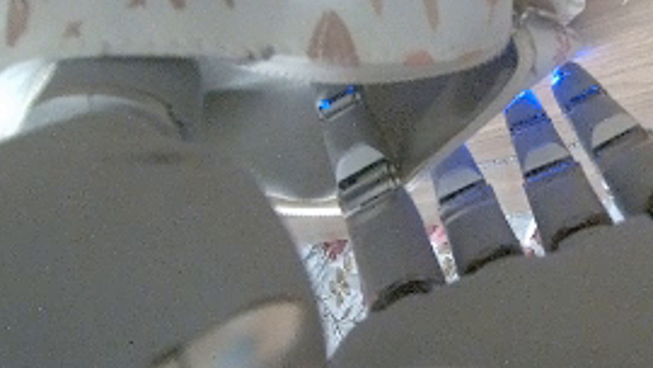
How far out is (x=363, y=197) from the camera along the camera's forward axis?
0.412 feet

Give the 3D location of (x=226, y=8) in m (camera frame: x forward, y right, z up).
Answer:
(0.095, -0.015, 0.027)

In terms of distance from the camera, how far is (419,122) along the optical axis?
13.0 cm

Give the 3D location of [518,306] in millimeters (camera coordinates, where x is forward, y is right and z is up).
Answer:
(71, 26, -16)

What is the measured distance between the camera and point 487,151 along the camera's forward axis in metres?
0.299

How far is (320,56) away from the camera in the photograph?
9.4 cm

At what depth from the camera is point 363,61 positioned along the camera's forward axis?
91 millimetres

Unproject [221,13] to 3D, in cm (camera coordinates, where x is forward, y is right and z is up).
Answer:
(9.6, -1.6, 2.6)

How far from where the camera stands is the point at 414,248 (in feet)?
0.370

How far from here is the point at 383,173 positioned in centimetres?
12.7

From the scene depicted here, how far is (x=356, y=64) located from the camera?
92 mm

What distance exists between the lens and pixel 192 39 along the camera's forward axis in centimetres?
9.8
